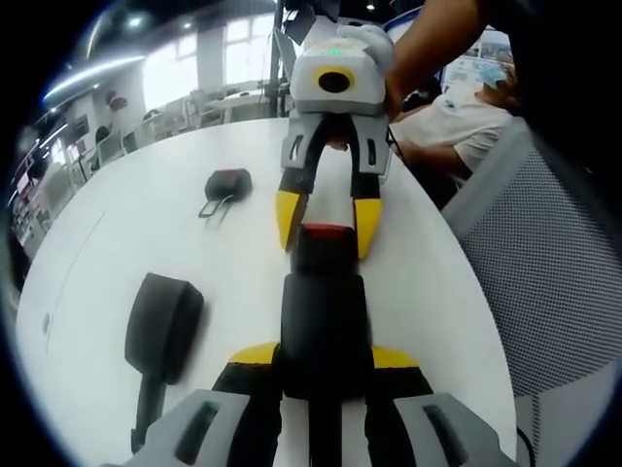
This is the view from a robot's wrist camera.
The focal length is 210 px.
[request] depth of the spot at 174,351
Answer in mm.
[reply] 99 millimeters.
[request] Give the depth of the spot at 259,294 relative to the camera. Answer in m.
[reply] 0.152 meters.
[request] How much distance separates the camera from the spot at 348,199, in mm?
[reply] 239 millimeters.
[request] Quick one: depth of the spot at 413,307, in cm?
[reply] 14.9 centimeters.
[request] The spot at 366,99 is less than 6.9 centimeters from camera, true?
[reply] Nope.
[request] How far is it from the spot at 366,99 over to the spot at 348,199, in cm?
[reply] 12.2 centimeters.
